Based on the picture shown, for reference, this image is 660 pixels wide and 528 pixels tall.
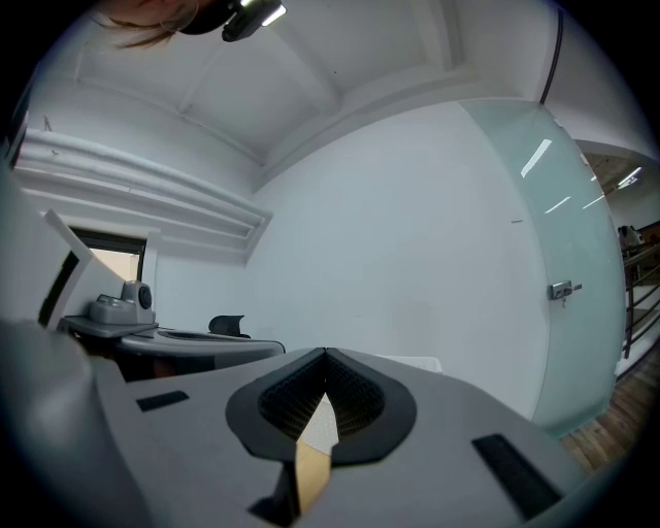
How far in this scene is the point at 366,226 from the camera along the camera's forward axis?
1.01 metres

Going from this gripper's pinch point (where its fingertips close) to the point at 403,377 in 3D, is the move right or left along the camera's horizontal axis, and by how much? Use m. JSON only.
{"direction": "right", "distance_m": 0.047}

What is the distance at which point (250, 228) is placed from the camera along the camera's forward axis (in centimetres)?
175.5

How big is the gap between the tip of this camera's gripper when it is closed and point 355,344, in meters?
0.99

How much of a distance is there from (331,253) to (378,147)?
0.91 m

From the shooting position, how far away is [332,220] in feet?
3.79

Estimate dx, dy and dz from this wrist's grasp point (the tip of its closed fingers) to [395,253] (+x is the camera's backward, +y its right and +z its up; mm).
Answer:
(-791, 428, 153)

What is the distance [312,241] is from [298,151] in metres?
1.35

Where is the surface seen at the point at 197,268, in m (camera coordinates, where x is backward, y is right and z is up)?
(-1.274, -1.251, 0.011)

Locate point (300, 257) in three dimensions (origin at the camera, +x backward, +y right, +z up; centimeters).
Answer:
(-128.5, -21.1, 10.3)

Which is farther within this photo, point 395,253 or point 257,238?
point 257,238

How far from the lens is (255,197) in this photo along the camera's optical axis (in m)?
1.80

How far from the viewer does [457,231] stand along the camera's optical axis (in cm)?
71.6

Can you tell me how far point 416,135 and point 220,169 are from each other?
2046 mm

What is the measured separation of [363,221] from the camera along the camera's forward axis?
1.02 m

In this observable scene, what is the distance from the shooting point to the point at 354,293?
1.01m

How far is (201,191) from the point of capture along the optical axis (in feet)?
3.20

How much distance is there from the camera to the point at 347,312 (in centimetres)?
102.5

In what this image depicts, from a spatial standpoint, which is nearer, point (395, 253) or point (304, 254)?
point (395, 253)

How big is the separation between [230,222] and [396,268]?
5.642 feet

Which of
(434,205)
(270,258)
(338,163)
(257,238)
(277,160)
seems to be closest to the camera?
(434,205)

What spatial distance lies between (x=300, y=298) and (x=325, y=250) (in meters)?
0.44

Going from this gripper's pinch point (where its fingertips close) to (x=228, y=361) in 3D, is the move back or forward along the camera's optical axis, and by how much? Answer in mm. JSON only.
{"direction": "back", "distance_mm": 24}

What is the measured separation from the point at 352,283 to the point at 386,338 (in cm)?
41.3

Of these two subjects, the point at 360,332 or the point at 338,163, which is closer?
the point at 360,332

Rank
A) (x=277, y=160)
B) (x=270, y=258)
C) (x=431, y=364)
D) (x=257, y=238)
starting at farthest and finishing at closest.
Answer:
(x=277, y=160) → (x=257, y=238) → (x=270, y=258) → (x=431, y=364)

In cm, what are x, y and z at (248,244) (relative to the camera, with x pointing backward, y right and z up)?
(-174.6, -93.1, 29.7)
